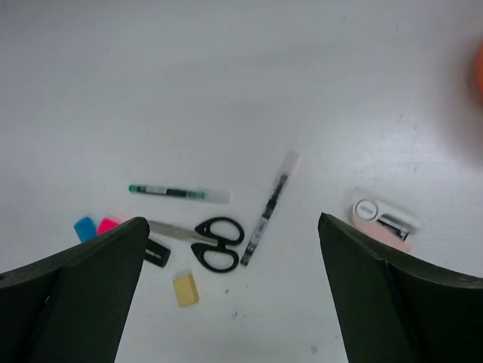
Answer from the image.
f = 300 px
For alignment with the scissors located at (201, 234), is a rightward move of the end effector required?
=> nope
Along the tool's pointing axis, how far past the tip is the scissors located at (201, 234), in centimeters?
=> 10.1 centimeters
